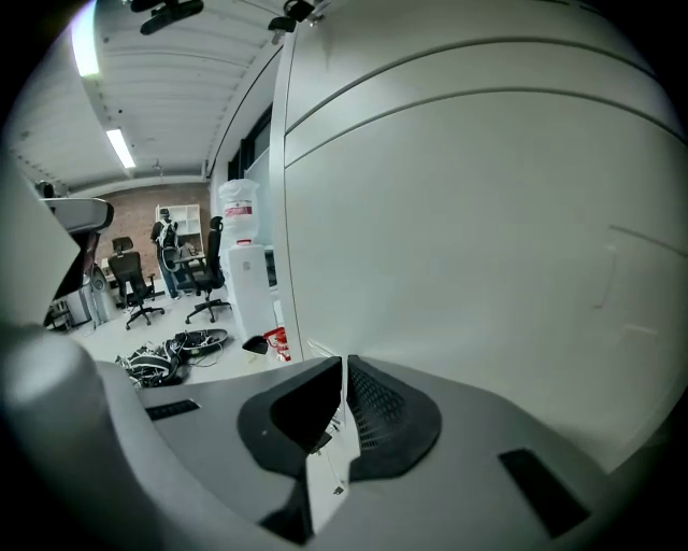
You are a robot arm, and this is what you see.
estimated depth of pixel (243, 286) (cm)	106.3
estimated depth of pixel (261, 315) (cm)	119.6
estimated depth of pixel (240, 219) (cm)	100.9
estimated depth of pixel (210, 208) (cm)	296.0
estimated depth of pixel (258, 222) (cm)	115.6
